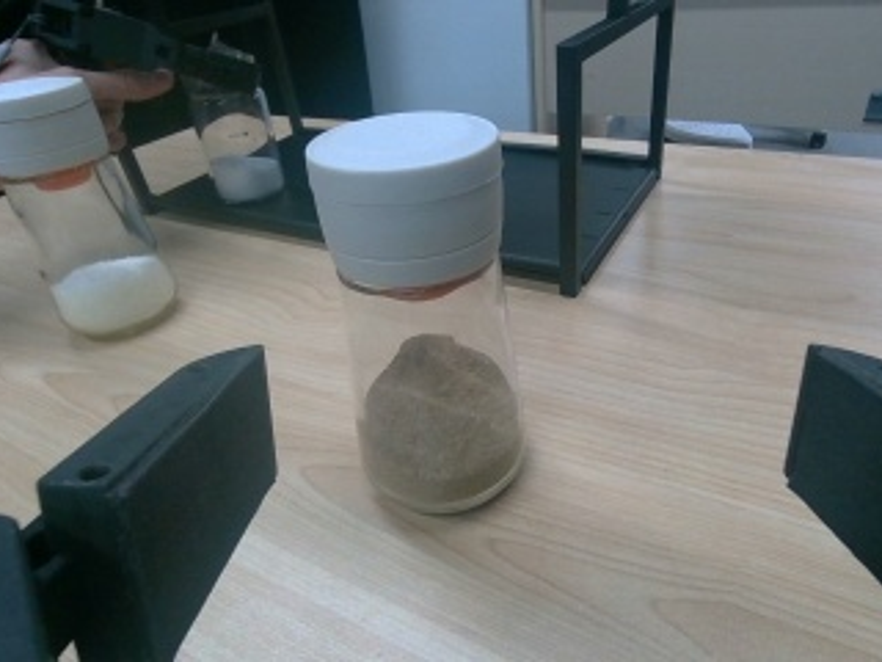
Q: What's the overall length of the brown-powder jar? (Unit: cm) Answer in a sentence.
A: I'd guess 14.6 cm.
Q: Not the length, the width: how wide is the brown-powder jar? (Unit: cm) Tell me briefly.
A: Looks like 5.4 cm.
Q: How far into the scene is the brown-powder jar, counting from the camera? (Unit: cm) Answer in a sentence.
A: The depth is 19.0 cm.
